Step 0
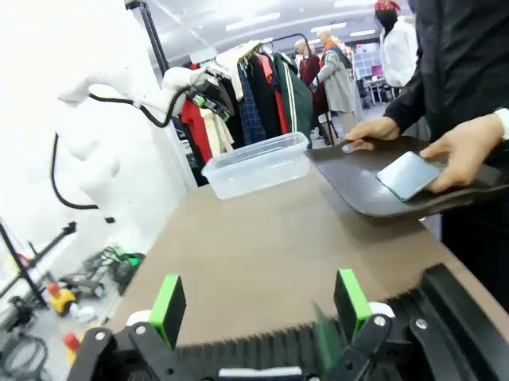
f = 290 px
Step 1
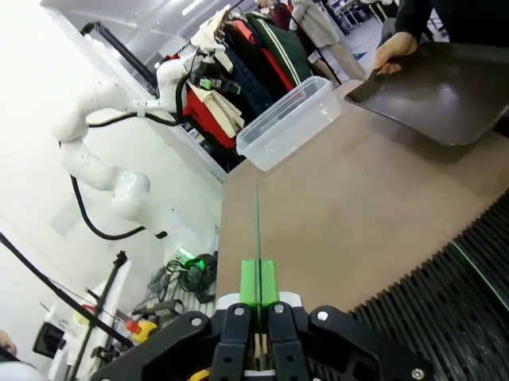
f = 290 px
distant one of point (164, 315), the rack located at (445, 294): Point (164, 315).
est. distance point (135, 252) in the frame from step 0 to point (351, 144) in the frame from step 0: 808mm.
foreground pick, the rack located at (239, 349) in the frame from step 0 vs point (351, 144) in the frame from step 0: The rack located at (239, 349) in the frame from step 0.
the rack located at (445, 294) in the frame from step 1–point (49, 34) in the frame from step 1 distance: 2401mm.
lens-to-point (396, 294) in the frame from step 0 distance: 317mm.
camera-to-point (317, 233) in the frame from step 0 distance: 522mm.
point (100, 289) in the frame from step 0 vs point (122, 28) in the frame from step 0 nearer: Point (100, 289) in the frame from step 0.
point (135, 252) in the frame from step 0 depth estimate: 973mm.
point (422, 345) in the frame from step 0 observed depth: 78mm.
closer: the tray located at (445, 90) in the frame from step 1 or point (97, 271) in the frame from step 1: The tray located at (445, 90) in the frame from step 1.
